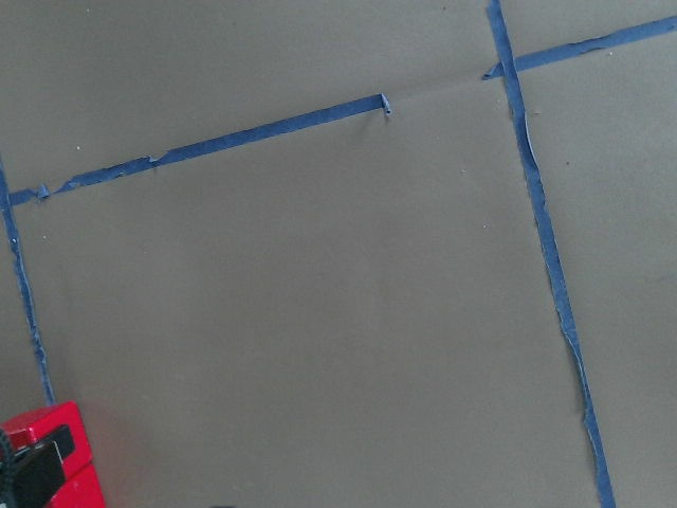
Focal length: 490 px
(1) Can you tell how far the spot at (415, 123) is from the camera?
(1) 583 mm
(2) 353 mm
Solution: (2)
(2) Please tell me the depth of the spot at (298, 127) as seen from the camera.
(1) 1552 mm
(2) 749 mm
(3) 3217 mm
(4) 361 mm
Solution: (4)
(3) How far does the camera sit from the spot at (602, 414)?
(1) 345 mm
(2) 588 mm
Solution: (1)
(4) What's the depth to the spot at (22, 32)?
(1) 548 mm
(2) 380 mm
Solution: (2)
